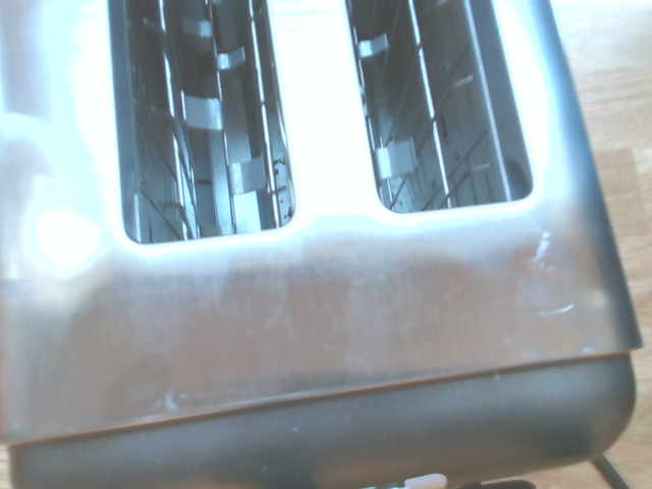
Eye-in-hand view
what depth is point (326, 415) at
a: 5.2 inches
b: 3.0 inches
a: 5.2 inches

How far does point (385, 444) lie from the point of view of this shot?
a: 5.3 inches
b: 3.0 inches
a: 5.3 inches

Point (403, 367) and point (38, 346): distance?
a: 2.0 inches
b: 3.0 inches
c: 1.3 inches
b: 3.0 inches

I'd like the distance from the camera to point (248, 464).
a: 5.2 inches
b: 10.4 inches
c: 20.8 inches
a: 5.2 inches

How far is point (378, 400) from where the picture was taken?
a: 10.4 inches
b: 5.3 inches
b: 5.3 inches

